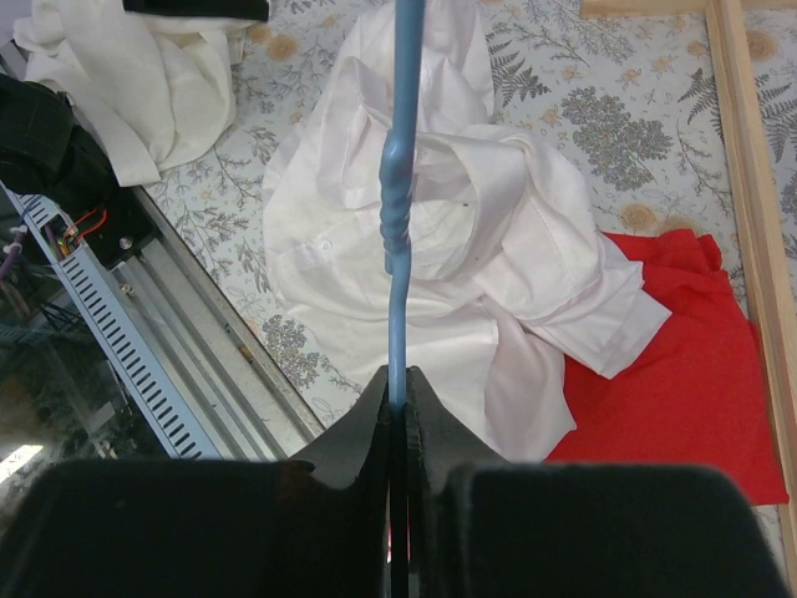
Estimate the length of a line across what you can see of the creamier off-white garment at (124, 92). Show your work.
Physical span ≈ 25.0 cm
Opposite edges: (27, 77), (234, 110)
Apparent span = √((234 − 27)² + (110 − 77)²) = 210 px
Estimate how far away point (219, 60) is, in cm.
55.3
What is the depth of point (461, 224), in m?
0.360
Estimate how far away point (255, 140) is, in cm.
55.5
